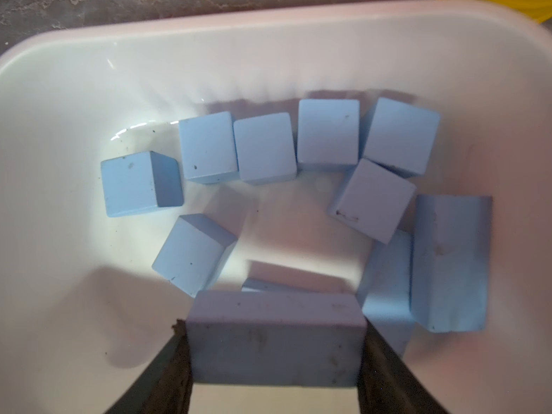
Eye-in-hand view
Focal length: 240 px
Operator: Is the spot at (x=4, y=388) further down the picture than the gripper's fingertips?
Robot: yes
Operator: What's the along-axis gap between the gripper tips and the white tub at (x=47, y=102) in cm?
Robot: around 6.1 cm
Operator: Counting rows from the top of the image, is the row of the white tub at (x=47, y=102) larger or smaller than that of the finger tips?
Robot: smaller
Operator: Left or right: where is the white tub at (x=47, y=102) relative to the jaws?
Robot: left
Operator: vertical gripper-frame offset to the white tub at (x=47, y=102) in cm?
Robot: up by 7.5 cm
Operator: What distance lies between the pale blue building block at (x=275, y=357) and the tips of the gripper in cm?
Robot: around 1.8 cm
